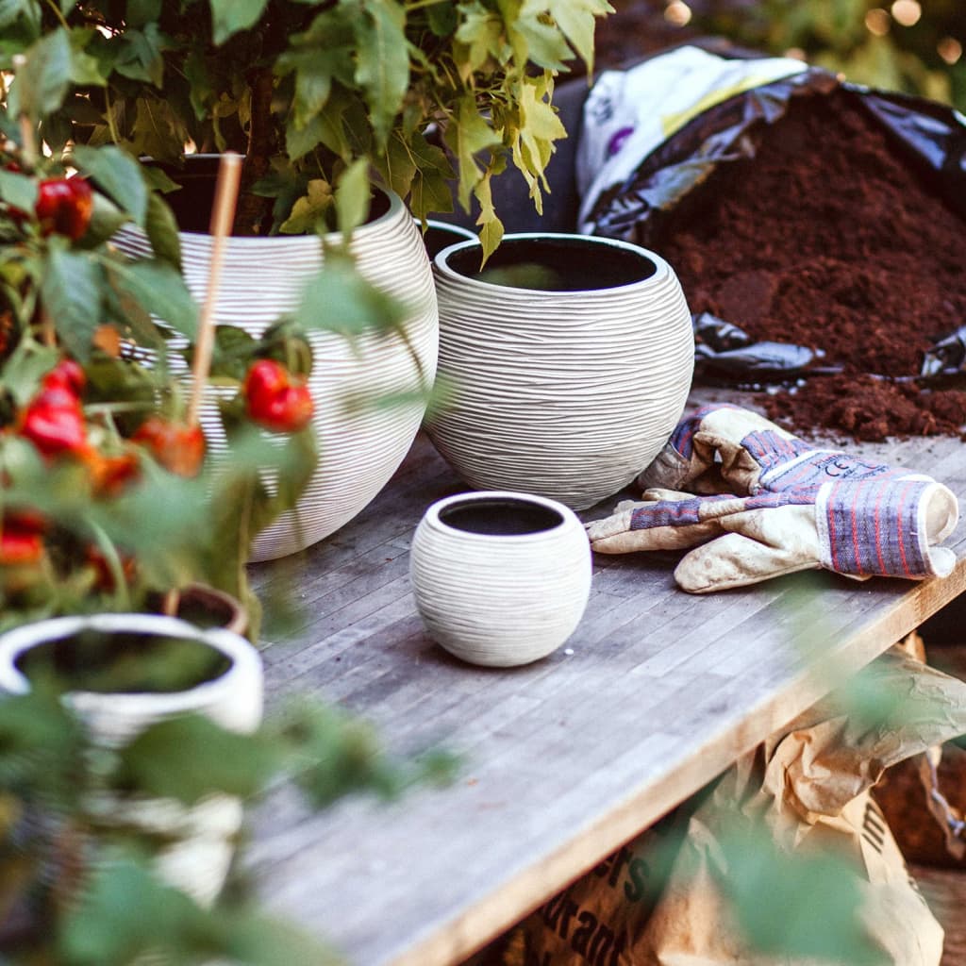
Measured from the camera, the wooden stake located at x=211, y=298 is four feet away.
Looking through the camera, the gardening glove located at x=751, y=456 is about six feet away.
